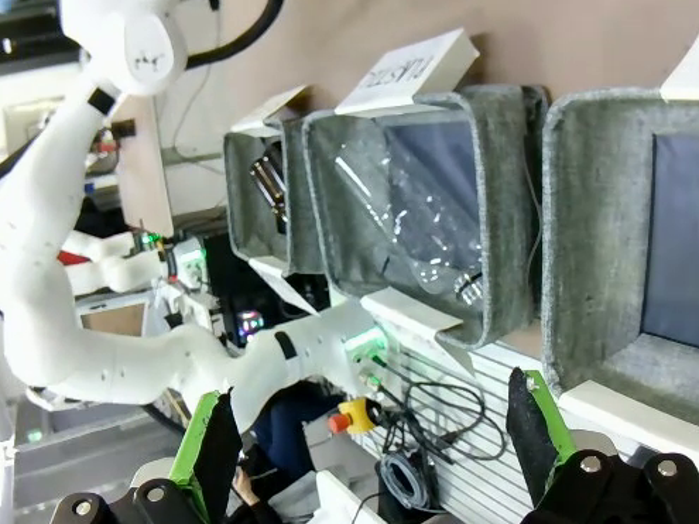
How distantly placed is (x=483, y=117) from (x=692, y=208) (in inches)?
6.85

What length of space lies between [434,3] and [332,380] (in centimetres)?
70.1

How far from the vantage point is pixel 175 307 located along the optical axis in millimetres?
2118

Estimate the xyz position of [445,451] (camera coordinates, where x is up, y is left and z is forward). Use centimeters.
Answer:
(-34.7, -17.7, 89.4)

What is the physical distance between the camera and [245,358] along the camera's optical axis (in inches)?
34.58

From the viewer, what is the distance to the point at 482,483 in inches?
32.73

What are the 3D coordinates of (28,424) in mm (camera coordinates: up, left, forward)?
(-1628, 3256, 4352)

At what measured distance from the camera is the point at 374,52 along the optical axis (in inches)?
23.79

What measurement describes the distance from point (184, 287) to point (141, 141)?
62.7 centimetres

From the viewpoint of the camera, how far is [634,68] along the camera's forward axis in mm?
339

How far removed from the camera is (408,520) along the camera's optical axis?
1.380 meters

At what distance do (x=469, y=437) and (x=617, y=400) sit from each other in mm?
540

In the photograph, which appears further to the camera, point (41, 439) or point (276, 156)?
point (41, 439)

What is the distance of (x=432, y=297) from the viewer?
568mm

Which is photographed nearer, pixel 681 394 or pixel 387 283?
pixel 681 394

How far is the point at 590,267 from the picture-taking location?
0.374 meters

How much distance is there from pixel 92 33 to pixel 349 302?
697mm

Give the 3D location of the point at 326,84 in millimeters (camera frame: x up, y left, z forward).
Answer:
(255, 32, 711)

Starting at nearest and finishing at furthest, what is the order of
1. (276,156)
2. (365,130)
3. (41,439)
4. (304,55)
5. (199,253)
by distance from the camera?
(365,130) < (304,55) < (276,156) < (199,253) < (41,439)

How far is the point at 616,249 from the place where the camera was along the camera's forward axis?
36.7 cm

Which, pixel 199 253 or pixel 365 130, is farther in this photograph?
pixel 199 253

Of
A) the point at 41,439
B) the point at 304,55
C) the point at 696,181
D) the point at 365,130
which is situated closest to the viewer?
the point at 696,181

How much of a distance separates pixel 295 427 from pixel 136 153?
1437mm
